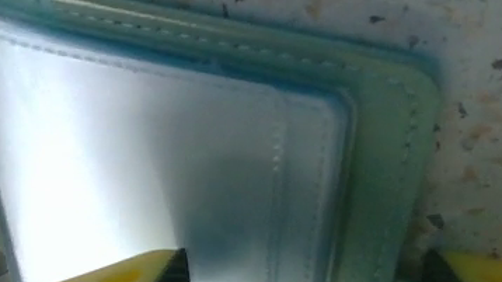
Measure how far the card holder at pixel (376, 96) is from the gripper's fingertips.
1.5 in.
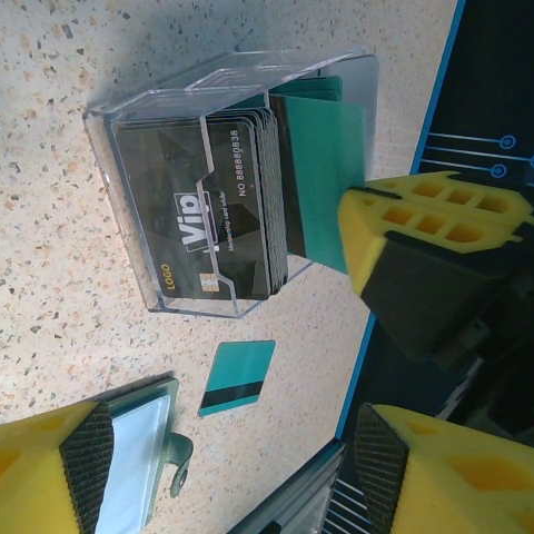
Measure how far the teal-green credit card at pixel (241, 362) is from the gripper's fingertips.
9.3 in.
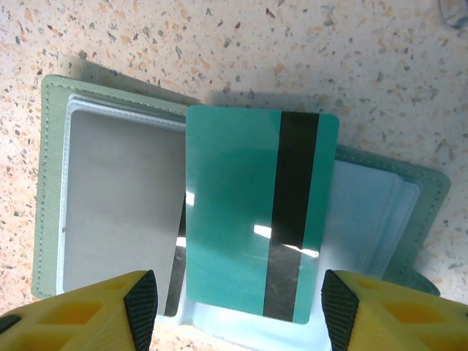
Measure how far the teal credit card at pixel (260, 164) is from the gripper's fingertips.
1.6 in.
